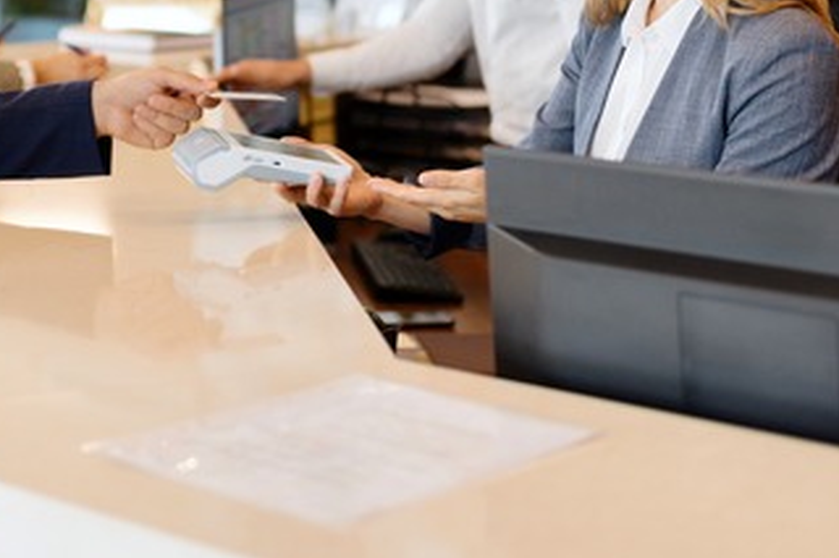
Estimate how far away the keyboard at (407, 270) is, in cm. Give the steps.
Opposite edges: (354, 242), (462, 301)
Physical size ≈ 20.0 cm
Size in pixels = √((462 - 354)² + (301 - 242)²) = 123 px
Focal length ≈ 2100 px
Depth = focal length × physical size / size in pixels = 2100 × 20.0 / 123 = 341.5 cm
